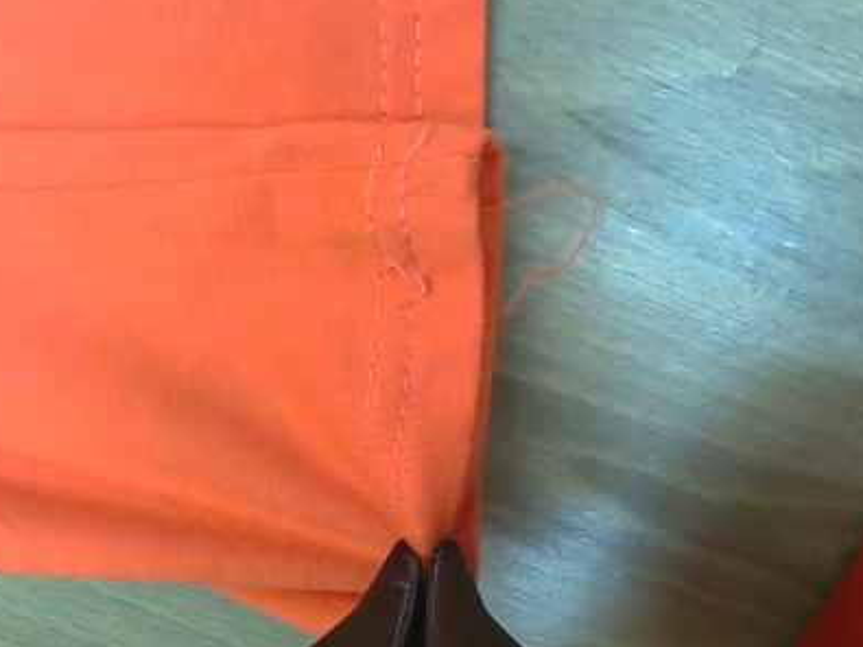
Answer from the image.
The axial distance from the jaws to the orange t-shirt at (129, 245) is 4.7 cm.
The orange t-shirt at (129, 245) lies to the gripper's left.
